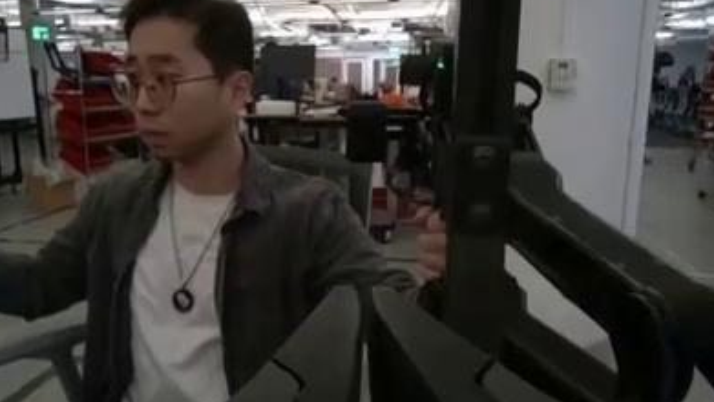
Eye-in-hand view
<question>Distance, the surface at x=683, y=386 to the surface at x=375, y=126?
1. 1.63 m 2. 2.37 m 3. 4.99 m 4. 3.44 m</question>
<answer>4</answer>
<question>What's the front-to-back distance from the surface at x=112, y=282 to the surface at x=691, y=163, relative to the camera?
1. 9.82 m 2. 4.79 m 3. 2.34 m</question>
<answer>2</answer>
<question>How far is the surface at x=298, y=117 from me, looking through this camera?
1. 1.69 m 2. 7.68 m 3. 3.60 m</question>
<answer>3</answer>
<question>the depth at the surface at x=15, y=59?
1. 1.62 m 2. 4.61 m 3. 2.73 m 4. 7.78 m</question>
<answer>2</answer>
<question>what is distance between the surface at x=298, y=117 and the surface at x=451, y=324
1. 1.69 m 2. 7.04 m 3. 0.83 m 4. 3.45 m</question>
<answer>4</answer>
